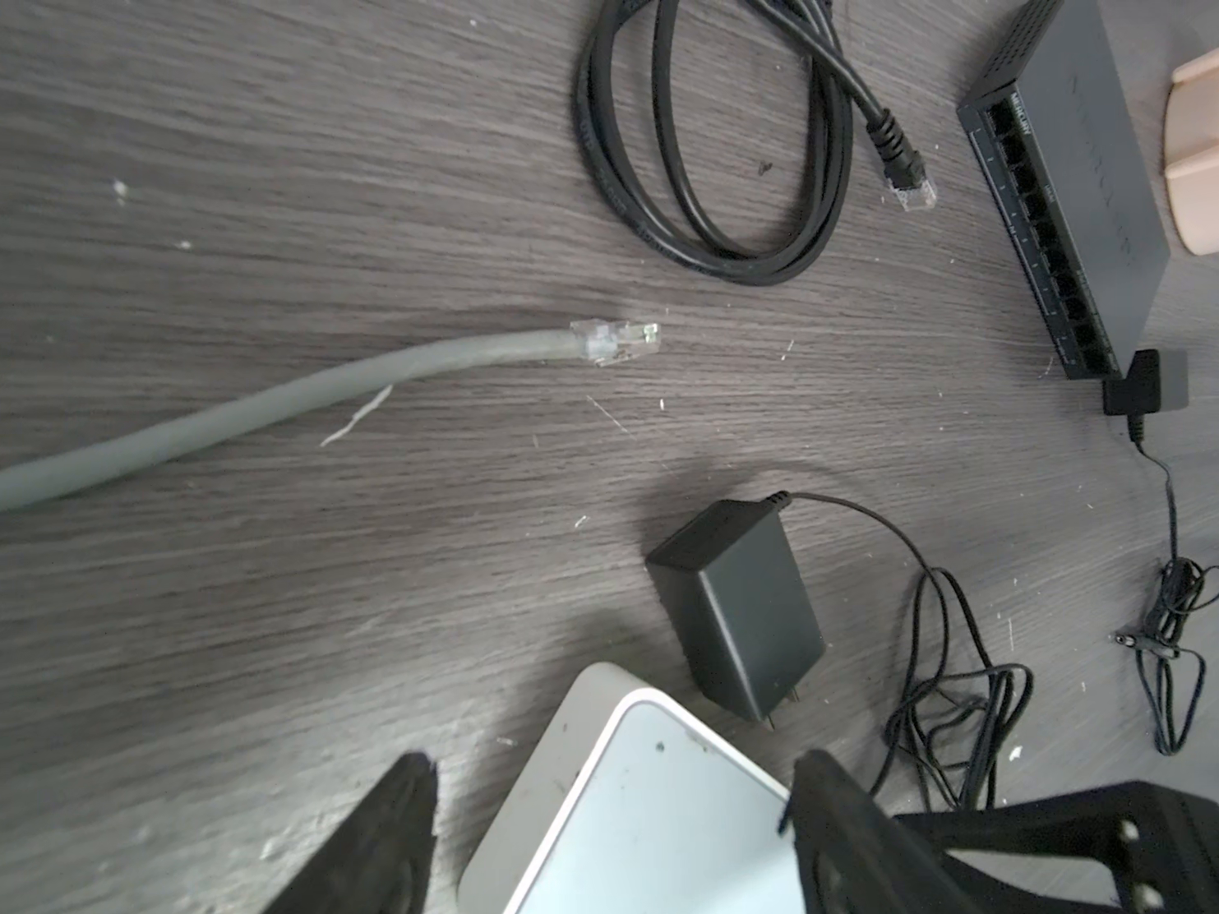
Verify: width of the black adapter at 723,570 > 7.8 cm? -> no
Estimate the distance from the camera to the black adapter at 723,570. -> approximately 14.9 cm
